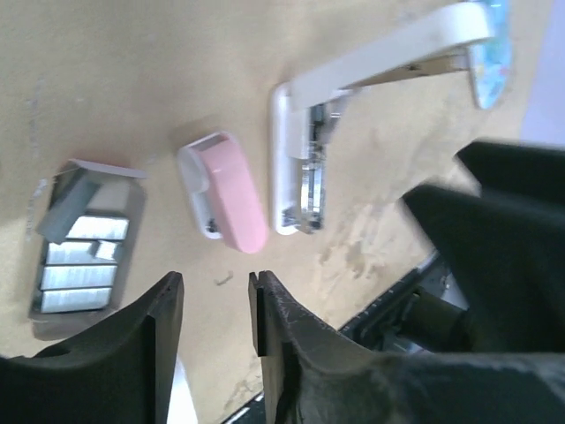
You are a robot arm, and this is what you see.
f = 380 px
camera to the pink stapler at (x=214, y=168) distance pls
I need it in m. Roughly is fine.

~0.19 meters.

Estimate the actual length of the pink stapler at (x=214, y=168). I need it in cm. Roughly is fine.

~6 centimeters.

